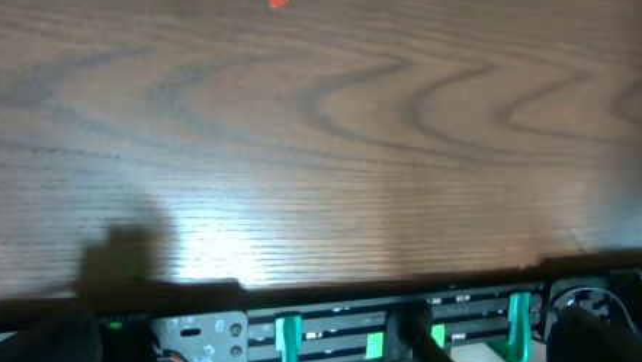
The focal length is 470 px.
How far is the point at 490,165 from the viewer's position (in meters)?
0.45

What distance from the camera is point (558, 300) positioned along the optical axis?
479 mm

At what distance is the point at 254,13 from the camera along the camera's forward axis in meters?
0.36

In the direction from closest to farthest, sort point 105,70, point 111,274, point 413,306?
1. point 105,70
2. point 111,274
3. point 413,306

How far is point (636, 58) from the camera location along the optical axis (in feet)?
1.55

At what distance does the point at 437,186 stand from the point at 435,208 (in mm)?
21

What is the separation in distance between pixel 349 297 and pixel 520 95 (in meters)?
0.25

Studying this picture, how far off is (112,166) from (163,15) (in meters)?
0.12

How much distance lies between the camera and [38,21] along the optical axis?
323mm

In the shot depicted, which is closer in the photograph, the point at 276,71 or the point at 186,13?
the point at 186,13

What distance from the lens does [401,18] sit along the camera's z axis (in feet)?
1.29

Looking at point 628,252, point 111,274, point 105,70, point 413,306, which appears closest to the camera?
point 105,70

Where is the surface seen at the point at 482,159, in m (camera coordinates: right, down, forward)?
(0.153, -0.021, 0.445)

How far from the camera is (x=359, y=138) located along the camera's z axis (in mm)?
407

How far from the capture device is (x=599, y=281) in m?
0.48

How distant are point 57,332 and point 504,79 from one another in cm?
43.0

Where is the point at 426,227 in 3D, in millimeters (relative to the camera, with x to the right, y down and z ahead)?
(99, 43, 444)

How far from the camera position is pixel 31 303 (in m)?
0.36

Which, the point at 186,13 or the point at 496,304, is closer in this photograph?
the point at 186,13

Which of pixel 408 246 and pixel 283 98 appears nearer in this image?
pixel 283 98

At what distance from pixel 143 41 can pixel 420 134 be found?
242 millimetres

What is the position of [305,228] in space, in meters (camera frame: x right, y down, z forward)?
(-0.013, 0.041, 0.410)

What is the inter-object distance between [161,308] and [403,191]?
22.9cm
